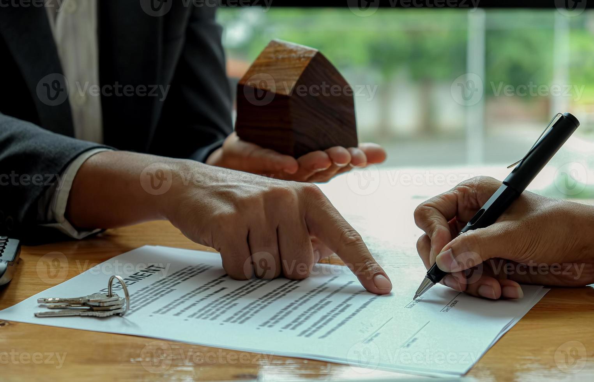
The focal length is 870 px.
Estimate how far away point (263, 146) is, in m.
0.722
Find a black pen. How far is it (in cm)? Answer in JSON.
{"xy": [513, 184], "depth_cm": 52.5}
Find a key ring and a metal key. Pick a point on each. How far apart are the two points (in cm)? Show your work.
Key ring: pixel (123, 288), depth ~ 48.5 cm
Metal key: pixel (89, 303), depth ~ 48.1 cm
Offset across the image ~ 2.0 cm
Depth offset = 48.5 - 48.1 = 0.4 cm
Straight-line distance = sqrt(offset across the image**2 + depth offset**2) = sqrt(2.0**2 + 0.4**2) = 2.0 cm
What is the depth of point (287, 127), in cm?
68.3
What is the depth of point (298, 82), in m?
0.668
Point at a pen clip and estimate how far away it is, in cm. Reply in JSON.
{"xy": [537, 139], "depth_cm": 55.3}
